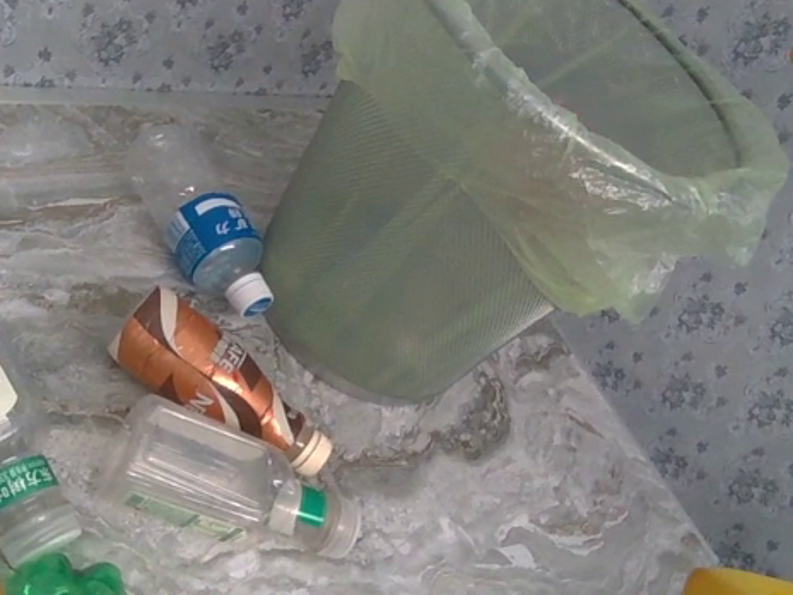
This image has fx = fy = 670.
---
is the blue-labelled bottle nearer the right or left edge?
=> left
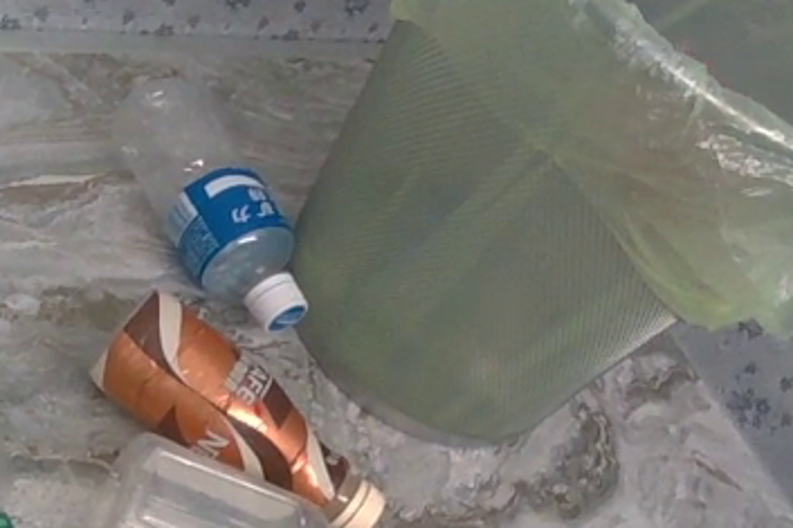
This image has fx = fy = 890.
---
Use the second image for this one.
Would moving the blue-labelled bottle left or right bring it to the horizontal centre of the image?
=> right
